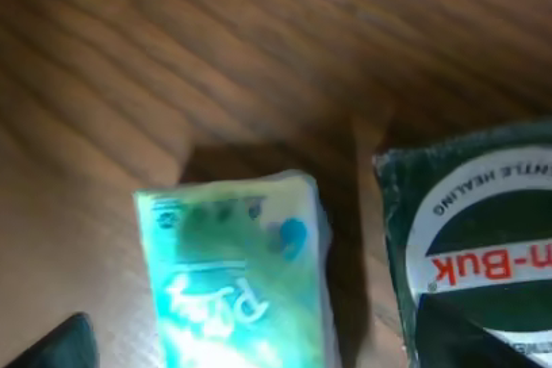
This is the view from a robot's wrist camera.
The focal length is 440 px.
Q: Calculate the gripper-frame translation, excluding approach, that aligns the gripper with the packet at [234, 234]. [mm]
A: left 2 and up 9
Q: How far away along the pointing direction is the packet at [234, 234] from the gripper fingertips, in mm? Leave out the unit.
A: 31
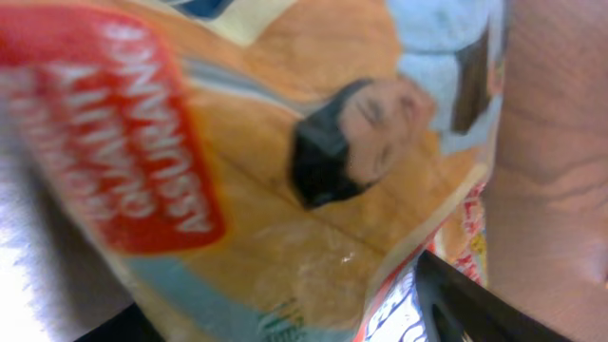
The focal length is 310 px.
Q: Calculate the gripper-frame translation, excluding approach, that aligns the gripper with the snack bag at [220, 127]. [mm]
A: left 20 and up 49
